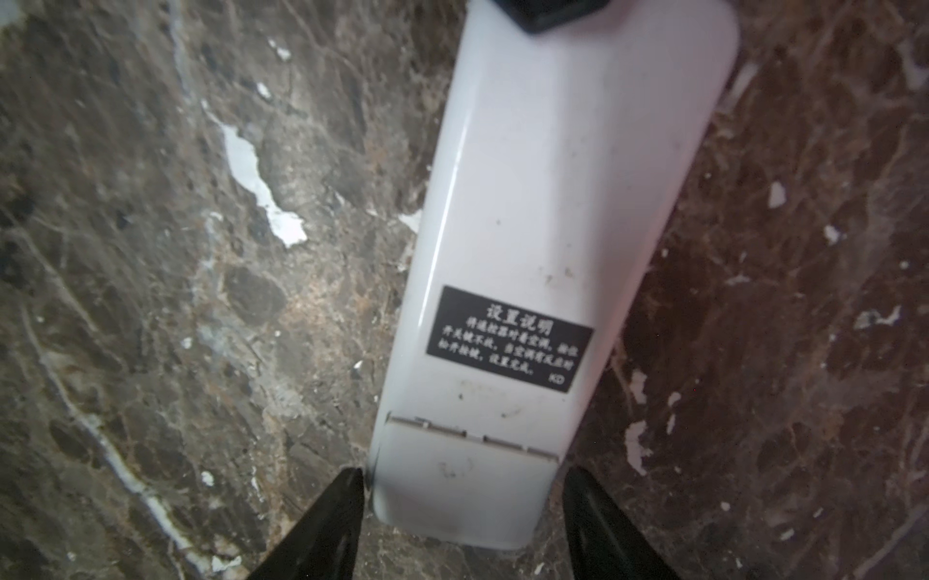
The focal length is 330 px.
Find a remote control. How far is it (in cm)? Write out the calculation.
Location: (528, 226)
Endpoints: (418, 232), (639, 283)
Apparent size = √((639 - 418)² + (283 - 232)²) = 227 px
Real size ≈ 5.1 cm
Distance = focal length · real size / apparent size = 330 · 5.1 / 227 = 7.4 cm
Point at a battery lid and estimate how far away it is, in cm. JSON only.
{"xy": [453, 467], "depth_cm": 8.7}
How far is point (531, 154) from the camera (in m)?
0.067
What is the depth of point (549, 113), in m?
0.065
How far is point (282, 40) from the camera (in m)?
0.076
